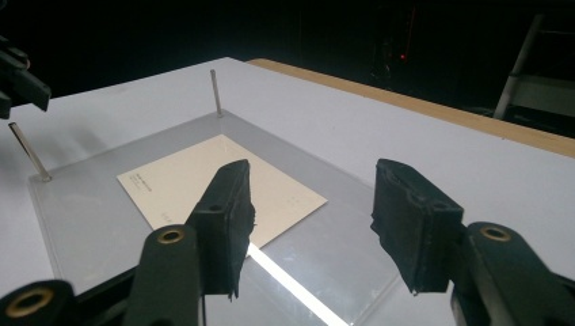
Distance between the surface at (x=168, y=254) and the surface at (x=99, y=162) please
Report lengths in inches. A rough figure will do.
14 inches.
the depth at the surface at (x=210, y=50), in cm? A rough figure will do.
108 centimeters.
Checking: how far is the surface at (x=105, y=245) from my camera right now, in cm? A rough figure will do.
24 centimeters.
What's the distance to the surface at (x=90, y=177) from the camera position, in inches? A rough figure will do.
13 inches.
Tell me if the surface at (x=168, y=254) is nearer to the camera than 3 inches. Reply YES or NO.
YES.
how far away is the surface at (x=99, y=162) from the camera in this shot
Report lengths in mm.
345 millimeters.
